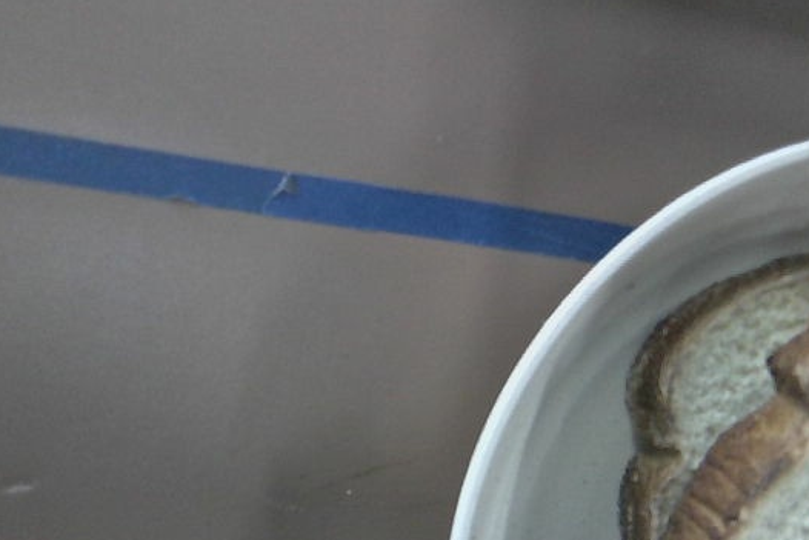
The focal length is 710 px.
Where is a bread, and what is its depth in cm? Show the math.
Pixel: (699, 377)
Endpoints: (644, 346), (742, 416)
Span in pixels = sqrt((742 - 644)^2 + (416 - 346)^2) = 120 px
True span ≈ 2.5 cm
Depth = focal length * true span / span in pixels = 710 * 2.5 / 120 = 14.8 cm
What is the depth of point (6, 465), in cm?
15.8
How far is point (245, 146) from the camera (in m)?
0.152
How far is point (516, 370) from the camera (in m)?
0.154
